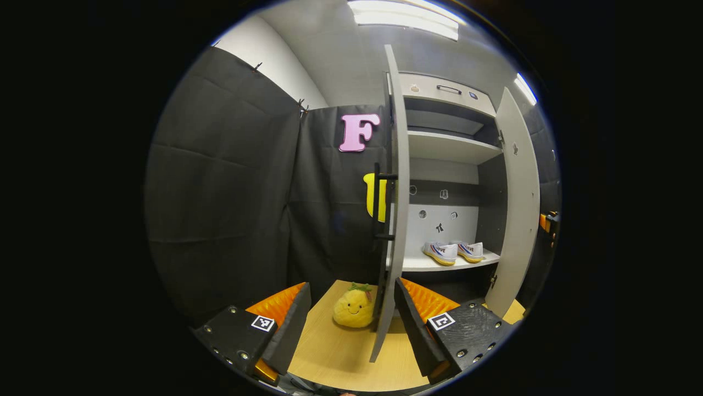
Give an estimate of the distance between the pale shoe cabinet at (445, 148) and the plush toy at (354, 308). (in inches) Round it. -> About 32 in.
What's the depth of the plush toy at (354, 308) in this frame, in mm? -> About 583 mm.
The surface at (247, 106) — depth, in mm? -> About 834 mm.
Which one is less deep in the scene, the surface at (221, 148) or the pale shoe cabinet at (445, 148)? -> The pale shoe cabinet at (445, 148).
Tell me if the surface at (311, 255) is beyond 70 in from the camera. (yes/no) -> No.
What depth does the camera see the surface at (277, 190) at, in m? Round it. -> About 1.16 m.
